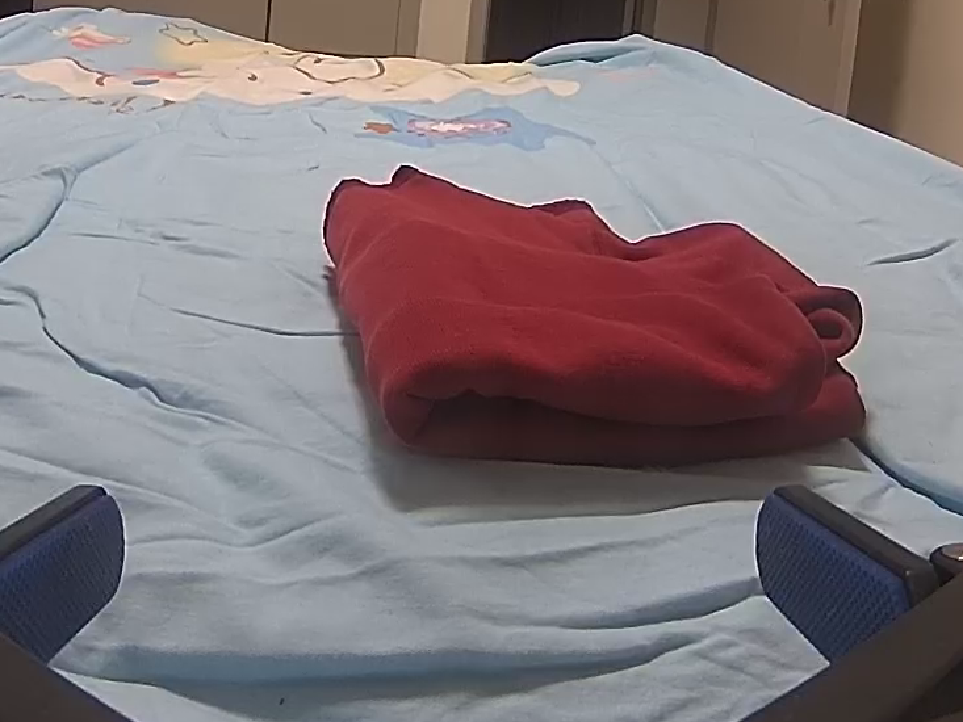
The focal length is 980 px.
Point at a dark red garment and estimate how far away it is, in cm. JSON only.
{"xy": [519, 334], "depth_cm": 36.6}
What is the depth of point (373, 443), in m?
0.380
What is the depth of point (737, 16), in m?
3.083
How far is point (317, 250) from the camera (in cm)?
62.8
